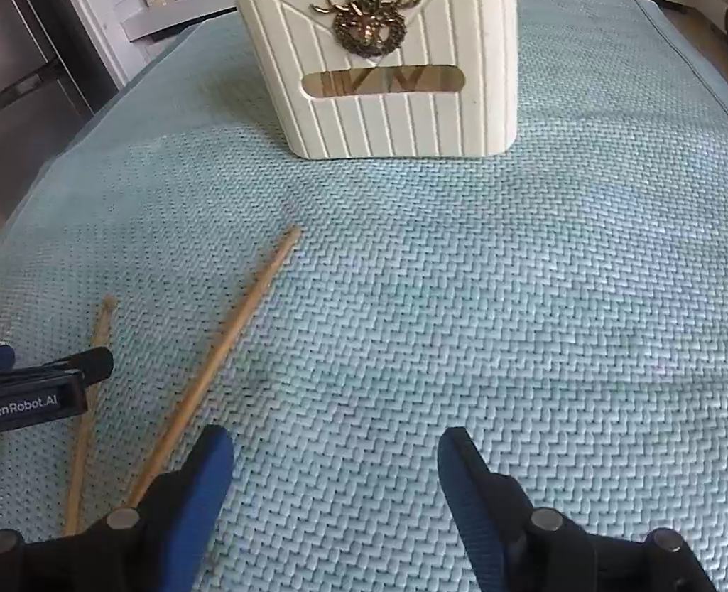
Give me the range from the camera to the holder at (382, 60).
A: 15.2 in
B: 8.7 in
B
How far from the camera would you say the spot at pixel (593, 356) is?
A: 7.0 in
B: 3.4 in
A
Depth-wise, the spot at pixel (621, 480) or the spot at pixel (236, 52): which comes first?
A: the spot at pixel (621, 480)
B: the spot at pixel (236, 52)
A
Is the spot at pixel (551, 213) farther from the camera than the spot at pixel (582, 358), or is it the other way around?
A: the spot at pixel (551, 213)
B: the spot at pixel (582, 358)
A
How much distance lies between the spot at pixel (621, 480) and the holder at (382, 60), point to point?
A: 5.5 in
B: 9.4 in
B
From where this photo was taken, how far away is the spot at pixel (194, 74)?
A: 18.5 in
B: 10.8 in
A
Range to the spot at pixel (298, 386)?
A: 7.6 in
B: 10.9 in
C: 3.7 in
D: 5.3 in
A
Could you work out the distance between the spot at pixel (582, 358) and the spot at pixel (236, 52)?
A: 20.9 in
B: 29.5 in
A
